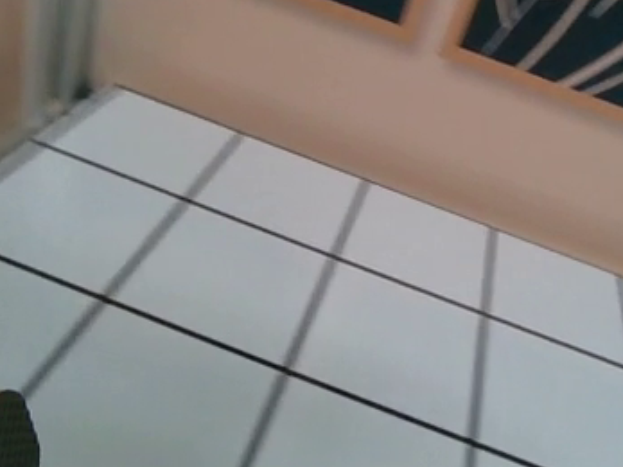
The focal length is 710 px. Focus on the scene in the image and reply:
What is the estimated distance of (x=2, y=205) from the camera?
410mm

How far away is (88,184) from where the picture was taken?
0.444 m

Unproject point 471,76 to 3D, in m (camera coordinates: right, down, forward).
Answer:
(0.112, -0.109, 0.482)

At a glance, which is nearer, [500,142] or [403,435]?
[403,435]

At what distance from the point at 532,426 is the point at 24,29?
1.335 feet

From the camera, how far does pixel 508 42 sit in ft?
1.518

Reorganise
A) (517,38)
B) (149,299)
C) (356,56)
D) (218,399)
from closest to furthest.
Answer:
(218,399) < (149,299) < (517,38) < (356,56)

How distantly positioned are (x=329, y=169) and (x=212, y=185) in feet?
0.310

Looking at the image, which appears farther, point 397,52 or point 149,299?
point 397,52

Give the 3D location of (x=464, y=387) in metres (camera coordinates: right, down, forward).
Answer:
(0.083, 0.083, 0.387)

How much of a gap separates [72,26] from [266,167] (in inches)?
6.80

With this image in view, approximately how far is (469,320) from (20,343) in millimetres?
246

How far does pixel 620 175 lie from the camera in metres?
0.492

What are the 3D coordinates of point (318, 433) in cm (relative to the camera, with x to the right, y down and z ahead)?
(0.4, 9.3, 34.3)

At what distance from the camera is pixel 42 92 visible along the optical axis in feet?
1.670

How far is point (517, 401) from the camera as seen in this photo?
38.8 centimetres

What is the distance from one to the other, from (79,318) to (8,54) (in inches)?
8.42

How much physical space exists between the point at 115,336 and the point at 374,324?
14.0 cm

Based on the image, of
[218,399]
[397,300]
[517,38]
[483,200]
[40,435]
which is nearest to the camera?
[40,435]

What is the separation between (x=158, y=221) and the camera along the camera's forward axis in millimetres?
433

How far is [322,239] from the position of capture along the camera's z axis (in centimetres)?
45.7

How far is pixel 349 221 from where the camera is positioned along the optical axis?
48.0 cm

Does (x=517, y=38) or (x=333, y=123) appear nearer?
(x=517, y=38)
